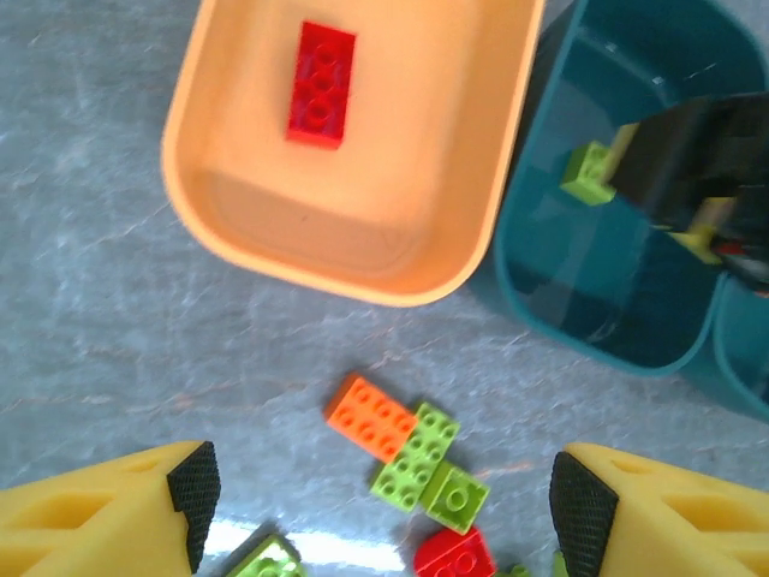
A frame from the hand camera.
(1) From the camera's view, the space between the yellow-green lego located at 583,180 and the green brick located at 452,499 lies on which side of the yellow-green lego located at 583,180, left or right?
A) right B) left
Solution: B)
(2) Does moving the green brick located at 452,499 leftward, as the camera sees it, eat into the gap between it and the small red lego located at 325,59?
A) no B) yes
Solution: B)
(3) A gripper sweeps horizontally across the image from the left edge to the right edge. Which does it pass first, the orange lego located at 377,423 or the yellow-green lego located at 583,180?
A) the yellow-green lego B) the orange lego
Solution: B)
